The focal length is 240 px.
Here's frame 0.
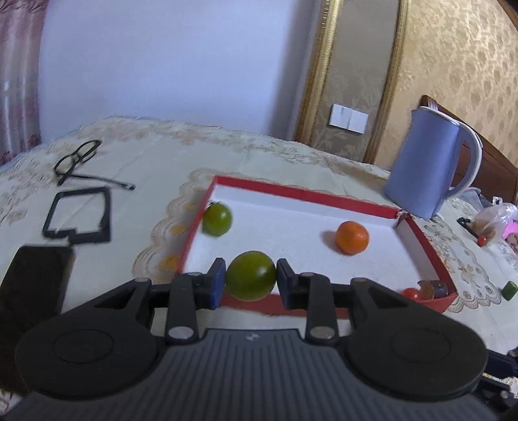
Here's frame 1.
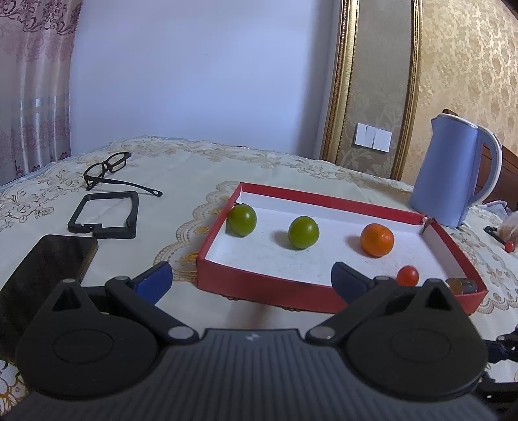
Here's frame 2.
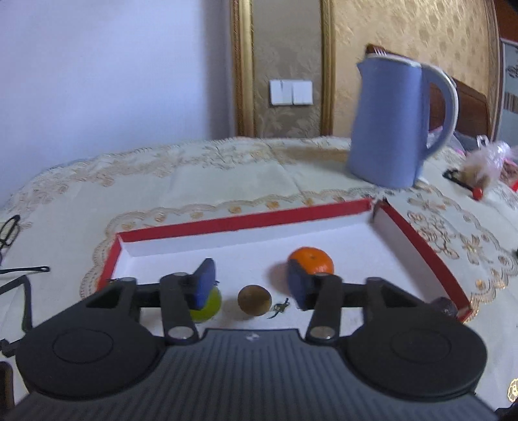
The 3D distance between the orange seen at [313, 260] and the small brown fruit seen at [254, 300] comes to 6.2 centimeters.
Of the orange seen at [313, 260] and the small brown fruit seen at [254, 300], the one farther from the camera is the orange.
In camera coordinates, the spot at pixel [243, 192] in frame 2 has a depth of 37.2 centimeters.
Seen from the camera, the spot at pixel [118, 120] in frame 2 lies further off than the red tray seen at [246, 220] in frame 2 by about 47.7 centimeters.
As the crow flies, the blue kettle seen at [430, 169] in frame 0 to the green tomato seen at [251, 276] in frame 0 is 47.1 centimeters.
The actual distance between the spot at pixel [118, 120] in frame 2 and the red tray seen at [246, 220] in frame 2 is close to 74.7 centimeters.
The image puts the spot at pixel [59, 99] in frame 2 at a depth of 60.5 centimeters.
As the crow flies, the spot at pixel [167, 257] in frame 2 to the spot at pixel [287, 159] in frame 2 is 32.3 centimeters.
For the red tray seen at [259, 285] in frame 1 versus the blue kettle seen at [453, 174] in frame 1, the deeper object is the blue kettle.
